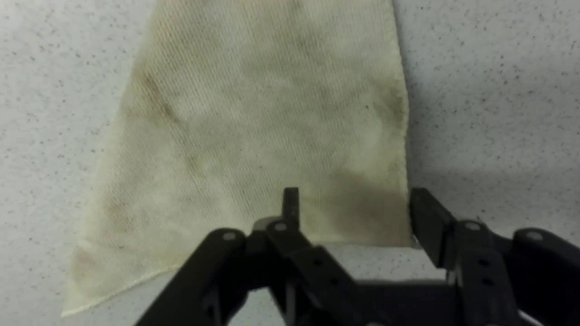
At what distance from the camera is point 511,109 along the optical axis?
20.3 cm

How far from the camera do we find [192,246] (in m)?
0.230

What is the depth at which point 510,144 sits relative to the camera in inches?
8.36

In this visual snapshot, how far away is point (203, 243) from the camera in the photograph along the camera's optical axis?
0.370ft

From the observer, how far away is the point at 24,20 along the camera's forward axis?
0.183m

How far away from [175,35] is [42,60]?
8.2cm

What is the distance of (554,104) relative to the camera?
0.202m

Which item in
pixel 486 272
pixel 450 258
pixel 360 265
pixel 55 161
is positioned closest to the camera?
pixel 486 272

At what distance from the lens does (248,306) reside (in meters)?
0.275

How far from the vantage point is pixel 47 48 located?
189 millimetres

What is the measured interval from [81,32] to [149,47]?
0.039m

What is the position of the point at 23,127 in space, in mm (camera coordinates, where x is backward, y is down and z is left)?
(-209, -23, 168)

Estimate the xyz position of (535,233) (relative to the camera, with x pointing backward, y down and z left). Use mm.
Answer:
(-115, 24, -85)

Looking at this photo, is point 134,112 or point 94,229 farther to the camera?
point 94,229

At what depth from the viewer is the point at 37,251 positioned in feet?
0.816

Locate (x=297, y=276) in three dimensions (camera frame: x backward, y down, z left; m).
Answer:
(-0.093, 0.032, -0.002)

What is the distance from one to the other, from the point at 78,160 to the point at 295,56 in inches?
6.18

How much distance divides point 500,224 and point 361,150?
124 mm

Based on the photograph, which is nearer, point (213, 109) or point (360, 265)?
point (213, 109)

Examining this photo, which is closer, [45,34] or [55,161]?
[45,34]

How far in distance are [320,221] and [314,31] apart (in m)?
0.117

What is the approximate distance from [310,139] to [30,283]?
249mm

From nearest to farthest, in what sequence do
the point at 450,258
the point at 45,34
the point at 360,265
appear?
the point at 450,258
the point at 45,34
the point at 360,265
